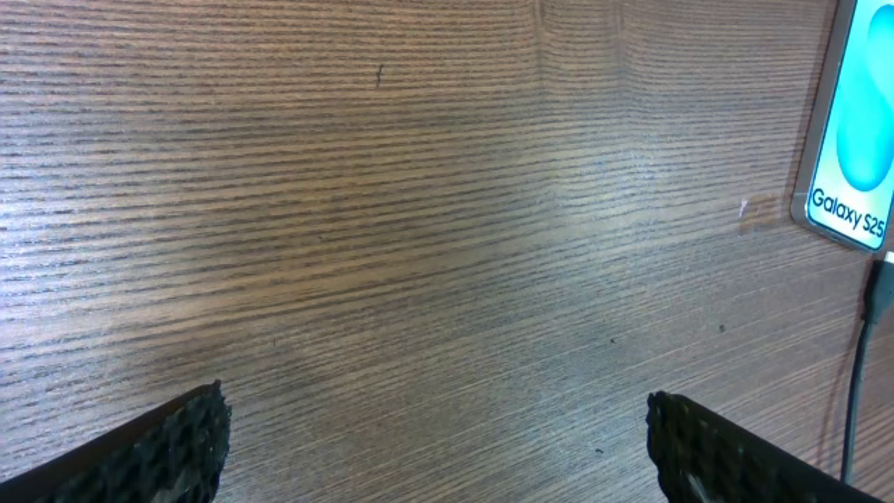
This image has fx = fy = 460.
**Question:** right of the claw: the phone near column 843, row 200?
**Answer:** yes

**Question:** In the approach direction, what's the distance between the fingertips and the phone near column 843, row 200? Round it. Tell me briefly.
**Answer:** Approximately 14 centimetres.

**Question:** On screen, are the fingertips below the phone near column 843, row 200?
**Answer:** Yes.

